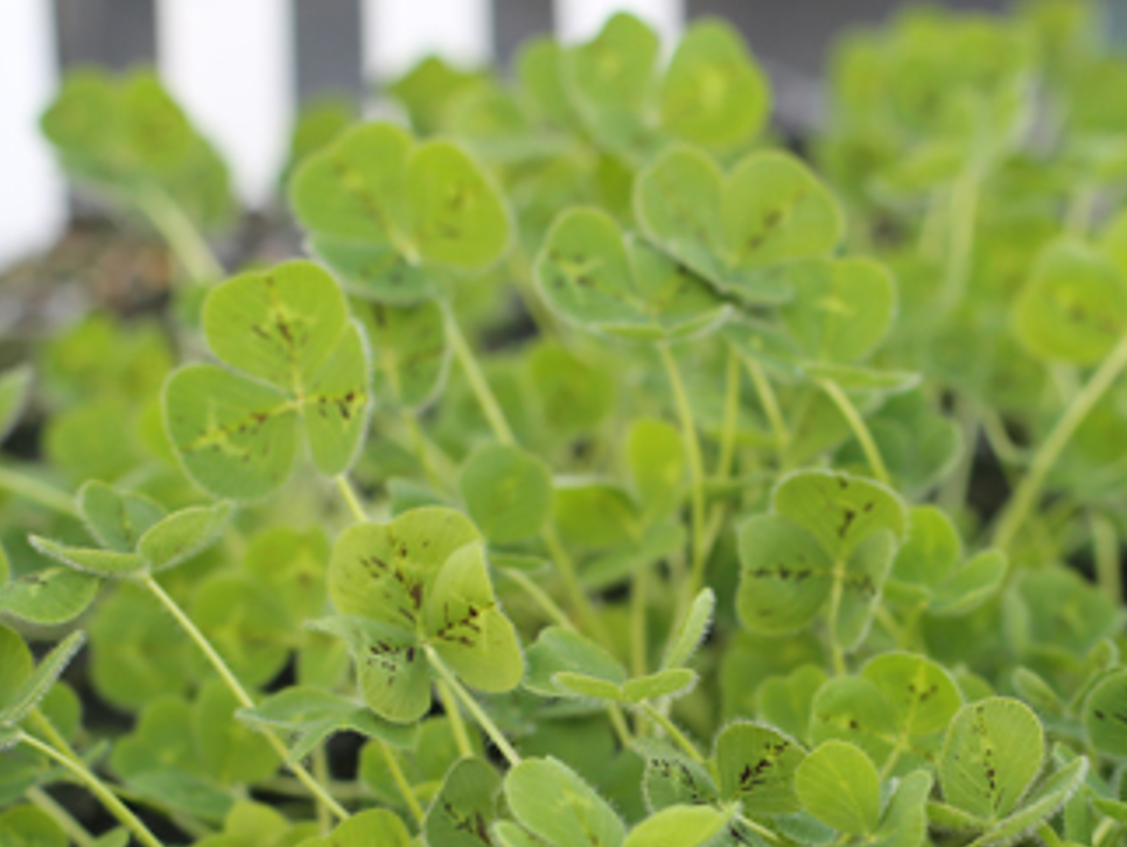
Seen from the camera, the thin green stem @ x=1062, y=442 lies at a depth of 45 centimeters.
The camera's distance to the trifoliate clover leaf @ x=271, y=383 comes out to 39 centimeters.
